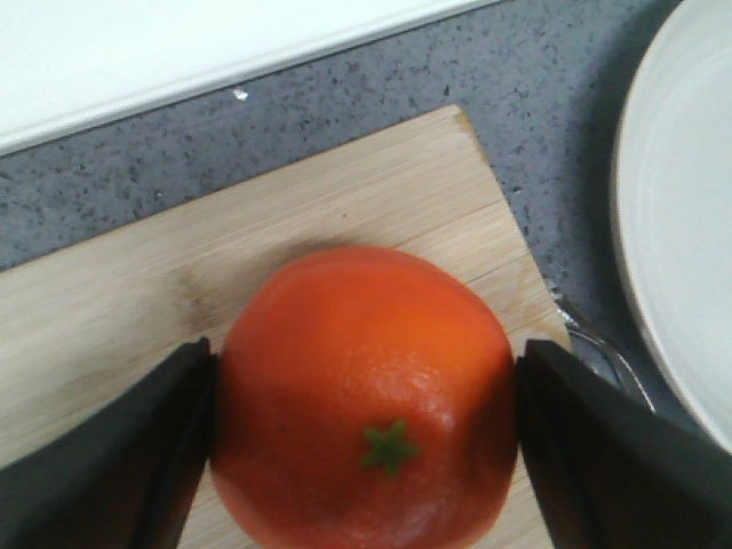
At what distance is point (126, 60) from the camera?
17.5 centimetres

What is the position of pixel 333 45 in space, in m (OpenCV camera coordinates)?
(-0.011, -0.065, 0.180)

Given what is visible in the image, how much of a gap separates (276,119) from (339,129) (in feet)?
0.068

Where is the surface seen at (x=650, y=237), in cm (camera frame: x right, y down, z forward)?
(9.9, -0.4, 19.7)

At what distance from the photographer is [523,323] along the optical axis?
170mm

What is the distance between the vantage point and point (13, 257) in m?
0.163

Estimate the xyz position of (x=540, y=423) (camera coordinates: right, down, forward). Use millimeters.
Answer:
(31, 31, 101)

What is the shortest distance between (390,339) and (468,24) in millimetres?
145

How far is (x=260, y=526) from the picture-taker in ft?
0.330

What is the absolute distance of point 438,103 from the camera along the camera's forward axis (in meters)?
0.196

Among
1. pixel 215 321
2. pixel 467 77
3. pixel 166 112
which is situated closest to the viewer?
pixel 215 321

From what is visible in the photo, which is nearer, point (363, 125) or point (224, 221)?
point (224, 221)

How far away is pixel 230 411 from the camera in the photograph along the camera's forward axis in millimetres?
105

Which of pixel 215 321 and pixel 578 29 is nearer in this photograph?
pixel 215 321

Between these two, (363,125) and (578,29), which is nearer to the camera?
(363,125)

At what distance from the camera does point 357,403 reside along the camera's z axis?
0.095 m

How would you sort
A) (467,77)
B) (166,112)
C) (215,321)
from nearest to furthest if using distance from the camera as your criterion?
(215,321)
(166,112)
(467,77)

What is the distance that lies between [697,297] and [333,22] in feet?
0.516

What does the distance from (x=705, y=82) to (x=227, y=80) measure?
17.2 cm

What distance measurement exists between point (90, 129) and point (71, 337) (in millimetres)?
63

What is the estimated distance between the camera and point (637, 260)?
0.187 m

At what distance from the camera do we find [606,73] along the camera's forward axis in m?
0.210
